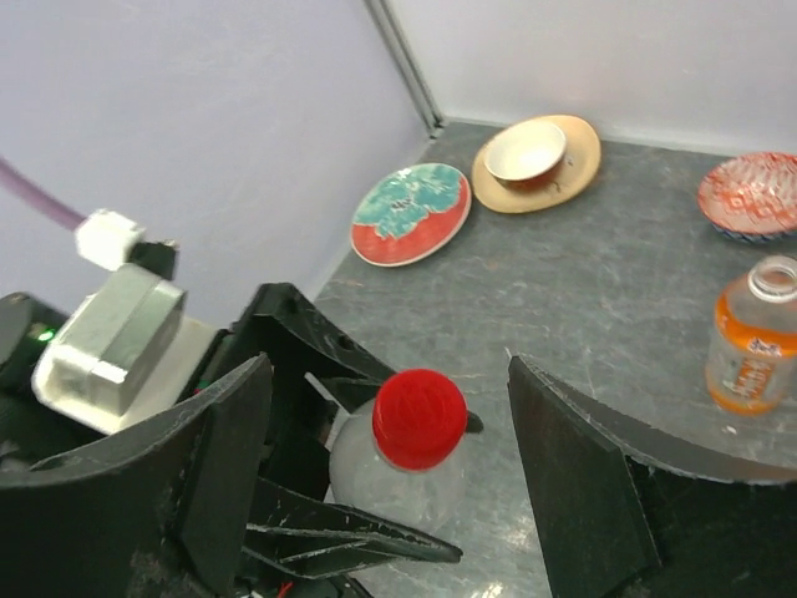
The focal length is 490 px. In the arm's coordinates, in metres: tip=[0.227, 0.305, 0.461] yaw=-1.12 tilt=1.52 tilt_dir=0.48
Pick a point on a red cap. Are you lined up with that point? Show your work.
Red cap: pixel (419, 408)
Going straight down, the gripper lands at: (417, 394)
Error right in the picture ≈ 0.000 m
Error up in the picture ≈ -0.004 m
Picture right, in the arm's axes = (cos(yaw), sin(yaw)) = (cos(-1.12), sin(-1.12)) = (0.436, -0.900)
Picture up, in the arm's axes = (-sin(yaw), cos(yaw)) = (0.900, 0.436)
Move = error right × picture right + error up × picture up = 0.000 × (0.436, -0.900) + (-0.004) × (0.900, 0.436) = (-0.004, -0.002) m
New position = tip + move = (0.227, 0.305) + (-0.004, -0.002) = (0.223, 0.303) m
Distance to move = √((-0.004)² + (-0.002)²) = 0.004 m
Lined up (within 0.02 m)? 0.004 < 0.02, so yes
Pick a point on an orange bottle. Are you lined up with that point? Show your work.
Orange bottle: pixel (754, 339)
Going straight down, the gripper lands at: (417, 394)
Error right in the picture ≈ 0.169 m
Error up in the picture ≈ 0.122 m
Picture right, in the arm's axes = (cos(yaw), sin(yaw)) = (cos(-1.12), sin(-1.12)) = (0.436, -0.900)
Picture up, in the arm's axes = (-sin(yaw), cos(yaw)) = (0.900, 0.436)
Move = error right × picture right + error up × picture up = 0.169 × (0.436, -0.900) + 0.122 × (0.900, 0.436) = (0.183, -0.099) m
New position = tip + move = (0.227, 0.305) + (0.183, -0.099) = (0.410, 0.206) m
Distance to move = √(0.183² + (-0.099)²) = 0.208 m
Lined up (within 0.02 m)? 0.208 ≥ 0.02, so no
